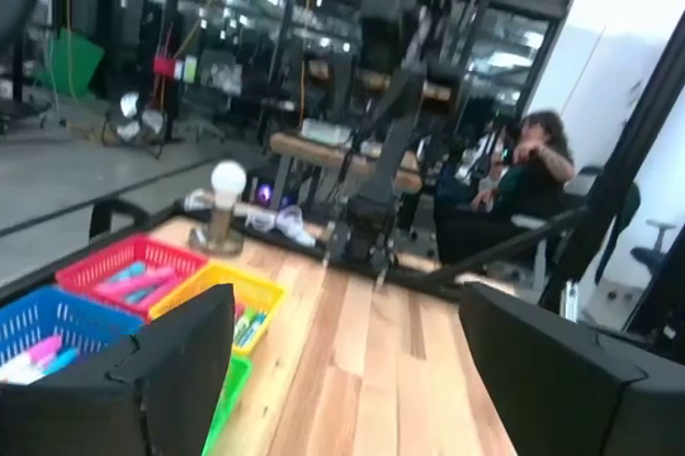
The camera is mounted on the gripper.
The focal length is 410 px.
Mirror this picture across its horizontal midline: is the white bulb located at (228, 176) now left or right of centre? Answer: left
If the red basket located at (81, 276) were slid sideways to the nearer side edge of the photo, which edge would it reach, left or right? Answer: left
